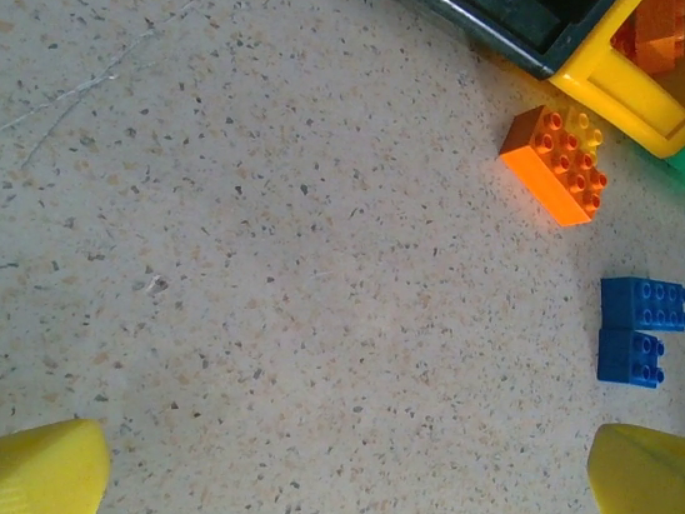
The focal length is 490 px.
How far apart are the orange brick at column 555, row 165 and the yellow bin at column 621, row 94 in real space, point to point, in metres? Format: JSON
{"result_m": 0.059}

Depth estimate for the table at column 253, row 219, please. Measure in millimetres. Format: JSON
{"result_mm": 184}

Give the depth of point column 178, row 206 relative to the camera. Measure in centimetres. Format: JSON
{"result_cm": 17.0}

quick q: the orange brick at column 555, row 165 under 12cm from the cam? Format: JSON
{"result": false}

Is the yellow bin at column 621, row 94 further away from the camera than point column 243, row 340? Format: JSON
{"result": true}

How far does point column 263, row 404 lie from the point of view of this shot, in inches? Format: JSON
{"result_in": 7.0}

